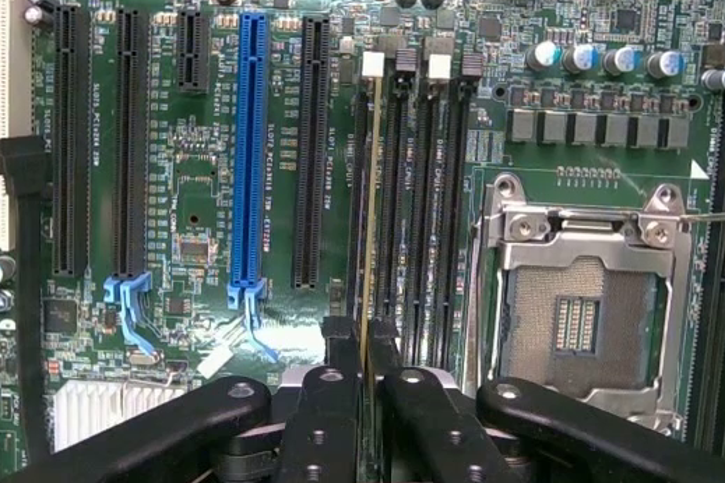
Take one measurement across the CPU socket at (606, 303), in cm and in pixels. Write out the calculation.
Real size ≈ 6.8 cm
Edge pixels: (495, 296), (684, 308)
Apparent size = √((684 - 495)² + (308 - 296)²) = 189 px
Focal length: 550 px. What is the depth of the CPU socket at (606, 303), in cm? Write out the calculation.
Depth = focal length × real size / apparent size = 550 × 6.8 / 189 = 19.8 cm
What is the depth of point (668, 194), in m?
0.190
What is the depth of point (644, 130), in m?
0.182
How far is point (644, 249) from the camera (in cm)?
18.6
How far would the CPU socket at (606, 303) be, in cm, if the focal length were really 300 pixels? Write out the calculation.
Depth = focal length × real size / apparent size = 300 × 6.8 / 189 = 10.8 cm
